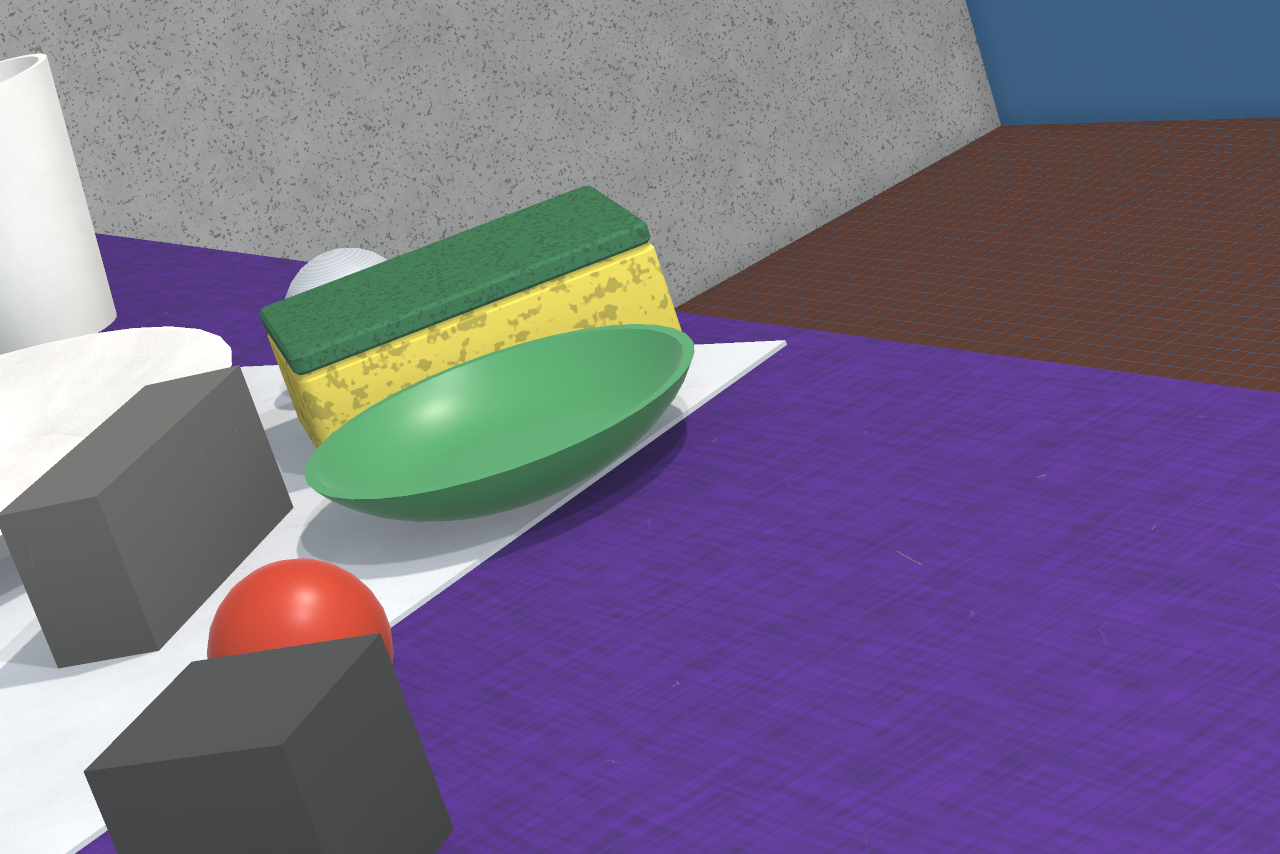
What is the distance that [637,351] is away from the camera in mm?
780

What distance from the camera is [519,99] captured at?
414.5 cm

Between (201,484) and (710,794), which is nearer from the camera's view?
(710,794)

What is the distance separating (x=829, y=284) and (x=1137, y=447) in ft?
11.69

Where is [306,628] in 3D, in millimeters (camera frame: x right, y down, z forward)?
(-70, 42, 618)

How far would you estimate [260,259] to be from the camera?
1.10 m

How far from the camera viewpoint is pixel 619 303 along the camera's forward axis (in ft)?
2.67

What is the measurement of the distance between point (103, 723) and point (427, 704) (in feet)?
0.30

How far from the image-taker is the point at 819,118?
14.723 ft

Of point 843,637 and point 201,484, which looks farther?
point 201,484

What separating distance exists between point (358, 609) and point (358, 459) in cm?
15.3

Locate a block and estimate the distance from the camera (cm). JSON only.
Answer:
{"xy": [274, 760], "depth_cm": 52.8}

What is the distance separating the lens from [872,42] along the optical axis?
454.4 centimetres

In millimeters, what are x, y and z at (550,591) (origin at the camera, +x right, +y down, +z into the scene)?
(-21, 38, 680)

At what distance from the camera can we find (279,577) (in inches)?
24.62

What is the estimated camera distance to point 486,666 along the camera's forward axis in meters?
0.65

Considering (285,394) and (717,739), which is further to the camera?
(285,394)

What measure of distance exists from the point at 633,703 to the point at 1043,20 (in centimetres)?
405.0
